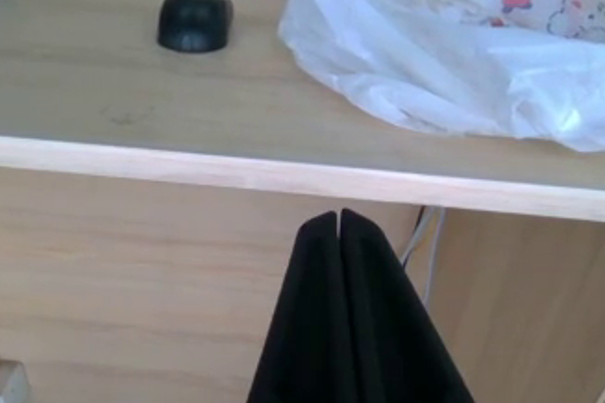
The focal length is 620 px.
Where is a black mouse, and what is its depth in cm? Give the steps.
Position in the image: (195, 10)
Edge pixels: (159, 14), (231, 26)
Size in the image = √((231 - 159)² + (26 - 14)²) = 73 px
Real size ≈ 5.0 cm
Depth = focal length · real size / size in the image = 620 · 5.0 / 73 = 42.5 cm
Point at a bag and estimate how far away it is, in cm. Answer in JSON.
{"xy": [494, 69], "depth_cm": 27.5}
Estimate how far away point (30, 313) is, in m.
1.027
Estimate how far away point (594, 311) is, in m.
0.441
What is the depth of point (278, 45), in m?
0.446
